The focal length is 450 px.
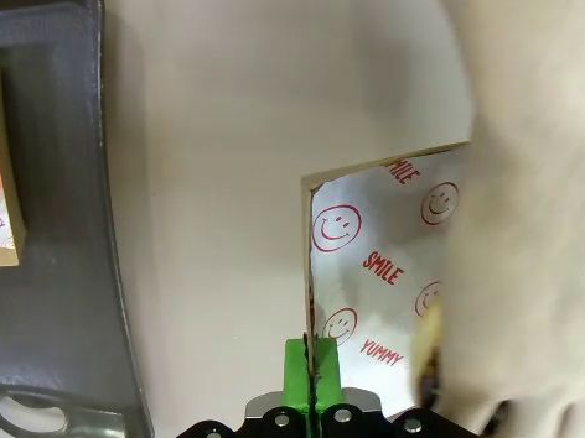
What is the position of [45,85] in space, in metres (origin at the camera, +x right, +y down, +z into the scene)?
(-0.167, -0.089, 0.261)

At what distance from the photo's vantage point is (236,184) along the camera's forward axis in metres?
0.30

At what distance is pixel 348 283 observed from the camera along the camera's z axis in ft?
0.49

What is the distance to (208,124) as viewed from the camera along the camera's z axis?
28.0cm

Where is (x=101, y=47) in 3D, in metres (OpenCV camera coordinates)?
(-0.120, -0.106, 0.248)

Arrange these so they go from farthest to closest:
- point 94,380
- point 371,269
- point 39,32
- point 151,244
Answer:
point 94,380, point 151,244, point 39,32, point 371,269

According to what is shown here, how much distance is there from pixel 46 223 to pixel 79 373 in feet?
0.48

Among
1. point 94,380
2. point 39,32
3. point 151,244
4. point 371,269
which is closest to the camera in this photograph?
point 371,269

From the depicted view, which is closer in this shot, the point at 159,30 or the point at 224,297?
the point at 159,30

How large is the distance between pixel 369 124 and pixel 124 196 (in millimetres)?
174

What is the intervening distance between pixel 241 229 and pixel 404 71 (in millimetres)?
152

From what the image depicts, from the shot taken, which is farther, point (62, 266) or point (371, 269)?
point (62, 266)

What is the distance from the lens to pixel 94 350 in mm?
348

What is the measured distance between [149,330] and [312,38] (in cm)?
25.2

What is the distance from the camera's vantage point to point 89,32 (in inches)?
9.82

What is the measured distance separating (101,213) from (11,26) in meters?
0.15

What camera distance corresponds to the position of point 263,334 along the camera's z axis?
34.6cm

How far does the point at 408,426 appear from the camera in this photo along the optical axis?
94mm

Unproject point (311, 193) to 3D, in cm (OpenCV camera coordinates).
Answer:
(0.5, -0.7, 12.9)

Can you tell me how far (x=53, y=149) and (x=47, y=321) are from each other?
151 millimetres

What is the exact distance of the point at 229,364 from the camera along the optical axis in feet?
1.18

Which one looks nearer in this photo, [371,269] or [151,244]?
[371,269]

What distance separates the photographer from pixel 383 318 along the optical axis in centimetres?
16.0
